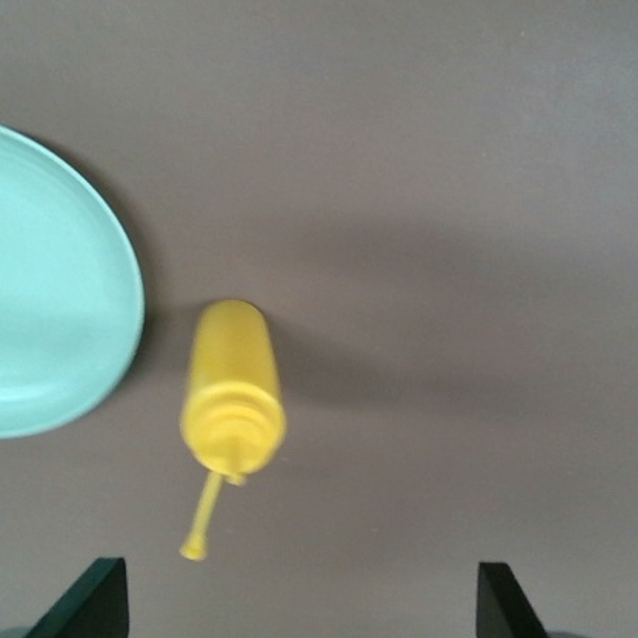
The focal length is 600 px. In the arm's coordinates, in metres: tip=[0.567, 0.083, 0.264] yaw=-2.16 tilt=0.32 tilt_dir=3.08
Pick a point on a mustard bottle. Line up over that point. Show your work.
Mustard bottle: at (231, 395)
Going straight down, the gripper lands at: (263, 299)
Offset right in the picture: about -0.022 m
Offset up in the picture: about -0.003 m
Picture right, in the arm's axes = (cos(yaw), sin(yaw)) = (cos(-2.16), sin(-2.16)) = (-0.556, -0.831)
Picture up, in the arm's axes = (-sin(yaw), cos(yaw)) = (0.831, -0.556)
Move = offset right * picture right + offset up * picture up = -0.022 * (-0.556, -0.831) + (-0.003) * (0.831, -0.556) = (0.010, 0.020) m
Target = tip + move = (0.567, 0.083) + (0.010, 0.020) = (0.577, 0.103) m
Distance to move = sqrt(0.010^2 + 0.020^2) = 0.022 m
Lined up before the move (within 0.02 m)? 0.022 >= 0.02, so no
